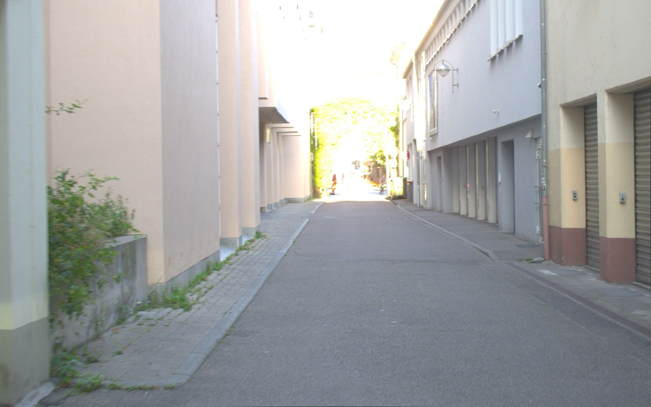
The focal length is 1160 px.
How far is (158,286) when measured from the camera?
13148 mm

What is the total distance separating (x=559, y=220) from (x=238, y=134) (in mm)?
6381

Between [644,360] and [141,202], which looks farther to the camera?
[141,202]

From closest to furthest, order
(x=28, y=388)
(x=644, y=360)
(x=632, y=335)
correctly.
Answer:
(x=28, y=388) → (x=644, y=360) → (x=632, y=335)

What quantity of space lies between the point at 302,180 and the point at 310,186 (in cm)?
56

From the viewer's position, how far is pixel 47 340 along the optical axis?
26.4 ft

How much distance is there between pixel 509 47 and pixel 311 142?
37.3m

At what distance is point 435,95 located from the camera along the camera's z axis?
5173cm

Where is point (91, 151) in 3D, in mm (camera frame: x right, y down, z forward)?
(-2625, -545, 13168)

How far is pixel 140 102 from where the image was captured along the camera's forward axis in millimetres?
13133

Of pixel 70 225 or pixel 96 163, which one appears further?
pixel 96 163

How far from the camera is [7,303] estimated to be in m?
7.32

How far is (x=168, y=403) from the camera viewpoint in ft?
25.8

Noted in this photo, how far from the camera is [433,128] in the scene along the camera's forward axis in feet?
176

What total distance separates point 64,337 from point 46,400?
129 centimetres

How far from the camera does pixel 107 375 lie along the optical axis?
8.34 metres

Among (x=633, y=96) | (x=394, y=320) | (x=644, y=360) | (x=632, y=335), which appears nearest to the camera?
(x=644, y=360)

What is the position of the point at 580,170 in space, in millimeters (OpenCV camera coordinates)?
(4559, -519, 20622)

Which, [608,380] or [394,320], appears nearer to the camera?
[608,380]

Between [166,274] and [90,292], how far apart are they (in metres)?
4.67

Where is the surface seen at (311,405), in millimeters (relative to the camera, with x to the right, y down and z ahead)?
(-77, 1377, 7810)

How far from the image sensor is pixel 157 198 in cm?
1317

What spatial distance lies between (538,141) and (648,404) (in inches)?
690
